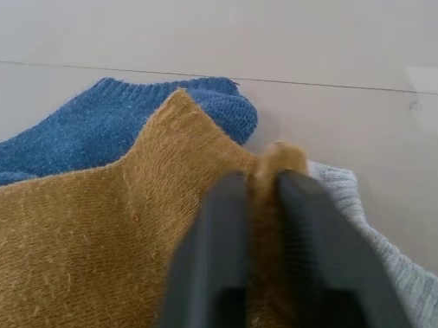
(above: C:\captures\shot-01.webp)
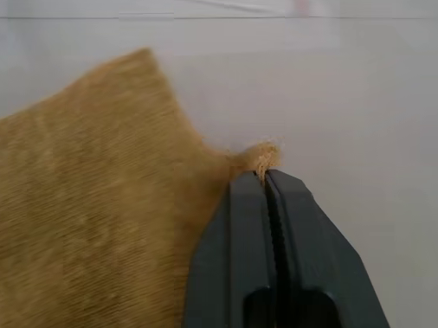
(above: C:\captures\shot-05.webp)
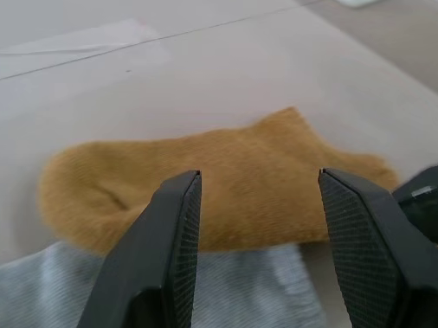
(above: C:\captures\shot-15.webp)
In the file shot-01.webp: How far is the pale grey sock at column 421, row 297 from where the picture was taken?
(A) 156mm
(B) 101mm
(B)
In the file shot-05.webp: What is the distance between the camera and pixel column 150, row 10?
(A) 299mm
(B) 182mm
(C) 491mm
(B)
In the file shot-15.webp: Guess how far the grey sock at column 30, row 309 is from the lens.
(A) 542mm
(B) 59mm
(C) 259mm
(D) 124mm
(D)
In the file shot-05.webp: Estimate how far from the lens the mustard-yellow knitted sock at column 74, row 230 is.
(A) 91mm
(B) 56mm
(A)
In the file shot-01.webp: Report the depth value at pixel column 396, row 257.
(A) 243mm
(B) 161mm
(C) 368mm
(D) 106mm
(D)
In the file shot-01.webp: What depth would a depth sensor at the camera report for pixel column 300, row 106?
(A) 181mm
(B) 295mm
(A)
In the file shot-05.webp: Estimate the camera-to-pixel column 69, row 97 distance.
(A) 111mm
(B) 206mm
(A)
